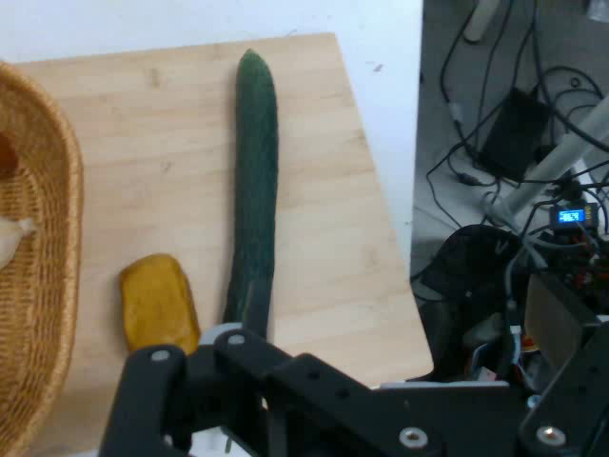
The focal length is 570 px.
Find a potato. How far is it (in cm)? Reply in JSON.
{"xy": [157, 305], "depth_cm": 42.5}
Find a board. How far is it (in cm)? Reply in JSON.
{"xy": [324, 238], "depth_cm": 51.0}
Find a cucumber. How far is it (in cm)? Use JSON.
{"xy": [255, 181], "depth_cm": 49.1}
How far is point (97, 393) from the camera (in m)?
0.439
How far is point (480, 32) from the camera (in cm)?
140.4
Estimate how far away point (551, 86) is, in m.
1.393
